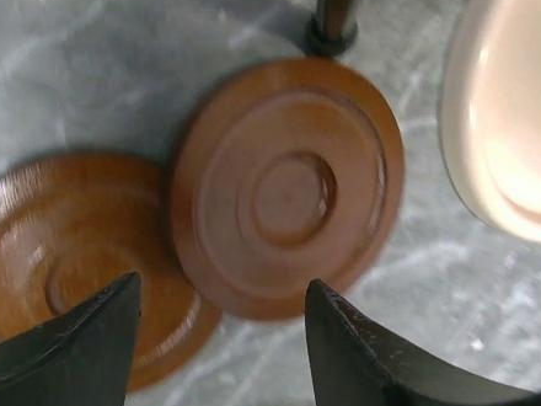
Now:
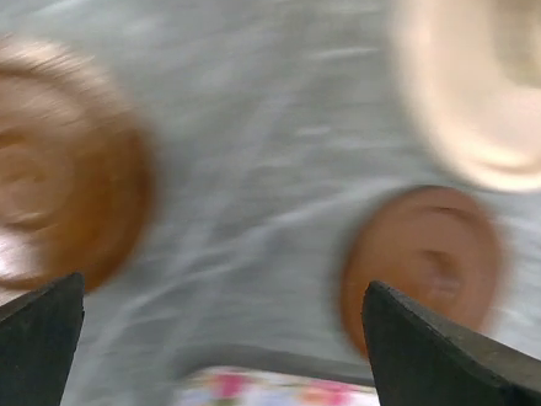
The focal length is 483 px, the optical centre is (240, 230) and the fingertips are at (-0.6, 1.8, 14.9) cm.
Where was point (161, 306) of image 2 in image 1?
[219, 373]
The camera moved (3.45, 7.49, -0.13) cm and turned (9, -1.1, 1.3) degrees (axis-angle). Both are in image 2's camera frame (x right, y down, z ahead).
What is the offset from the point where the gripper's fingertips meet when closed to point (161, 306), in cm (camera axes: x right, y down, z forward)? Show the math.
In image 1: (219, 373)
Lens distortion: small
Without the rotation = (219, 373) rotated by (-9, 1.1, -1.3) degrees = (232, 461)
Parallax in y = 461 - 306 = 155 px
Pixels from centre = 461 - 230 = 231 px
Depth = (focal length · move down - pixels from centre · move ahead) / parallax = (483 · 7.49 - 231 · (-0.13)) / 155 = (3617.67 - (-30.03)) / 155 = 3647.7 / 155 = 23.5 cm
Right of the camera = (x - centre x) · depth / focal length = (161 - 240) · 23.5 / 483 = -3.8 cm
Down from the camera = (y - centre y) · depth / focal length = (306 - 230) · 23.5 / 483 = 3.7 cm
From the fingertips = (right, down, depth) - fingertips = (-3.8, 3.7, 23.5) - (-0.6, 1.8, 14.9) = (-3.2, 1.9, 8.6) cm
Between the fingers? no
